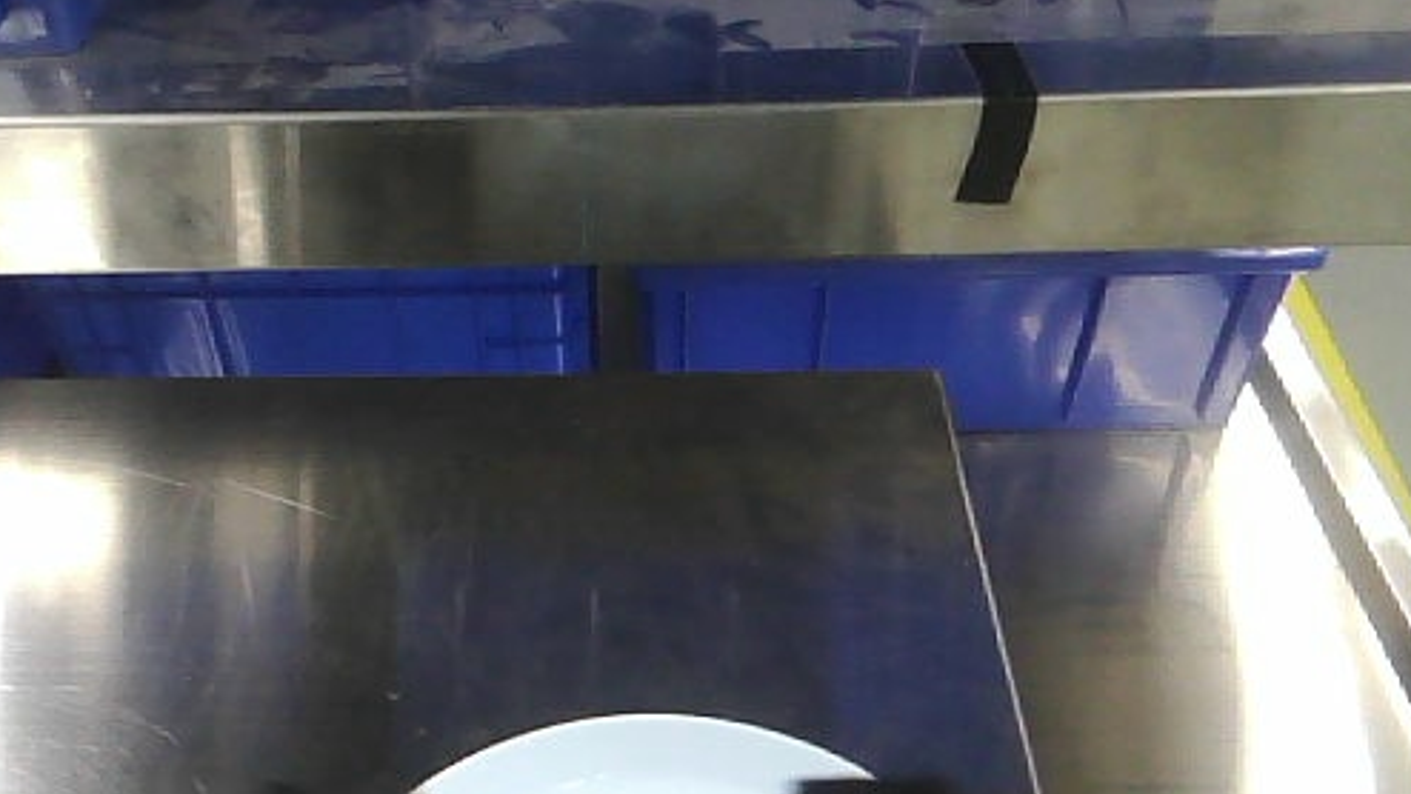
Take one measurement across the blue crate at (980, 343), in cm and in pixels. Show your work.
Physical size ≈ 44.1 cm
Endpoints: (651, 352), (1259, 337)
Apparent size = √((1259 − 651)² + (352 − 337)²) = 608 px
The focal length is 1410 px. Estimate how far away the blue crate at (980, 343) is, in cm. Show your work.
Distance from the camera = focal length × physical size ÷ apparent size = 1410 × 44.1 ÷ 608 = 102.3 cm
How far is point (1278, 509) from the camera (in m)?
1.021
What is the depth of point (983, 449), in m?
1.082
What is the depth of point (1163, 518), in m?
1.024
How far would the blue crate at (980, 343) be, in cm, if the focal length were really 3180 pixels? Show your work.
Distance from the camera = focal length × physical size ÷ apparent size = 3180 × 44.1 ÷ 608 = 230.7 cm
